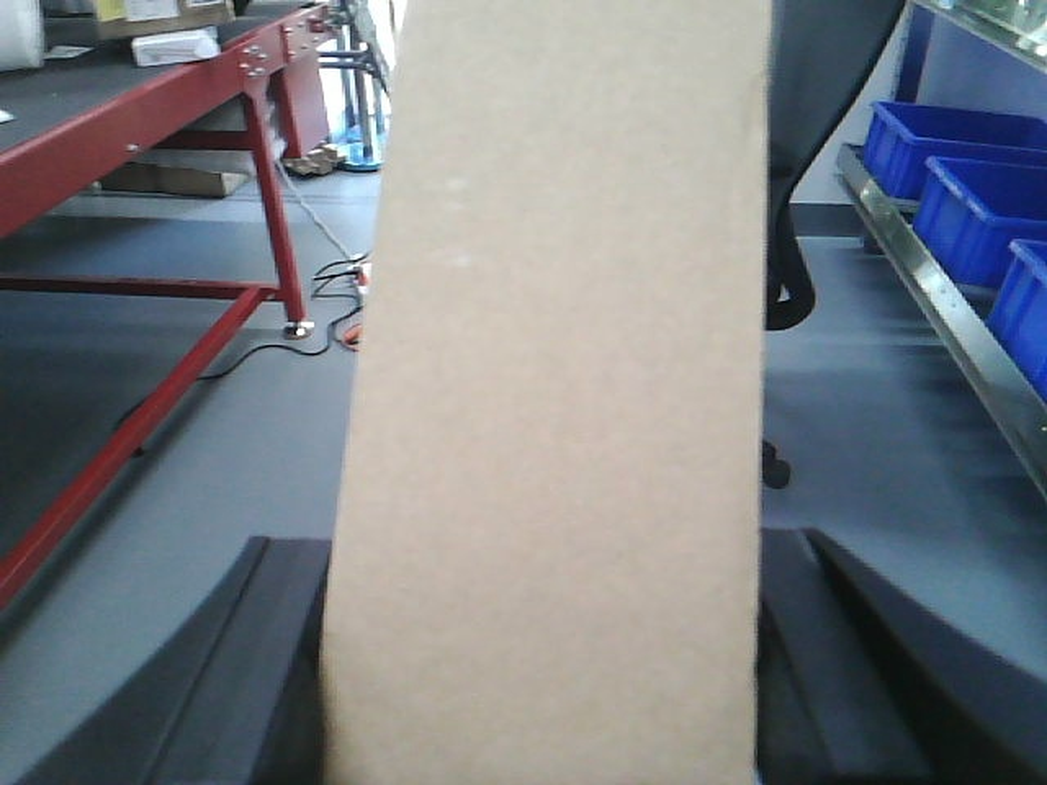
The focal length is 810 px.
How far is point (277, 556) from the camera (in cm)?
9.3
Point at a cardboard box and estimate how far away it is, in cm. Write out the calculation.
Location: (557, 411)
Opposite edges: (354, 388), (762, 397)
Span in the image = sqrt((762 - 354)^2 + (397 - 388)^2) = 408 px
True span ≈ 4.3 cm
Distance from the camera = focal length * true span / span in the image = 810 * 4.3 / 408 = 8.5 cm
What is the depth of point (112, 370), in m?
2.10
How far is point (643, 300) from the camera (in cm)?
8.6
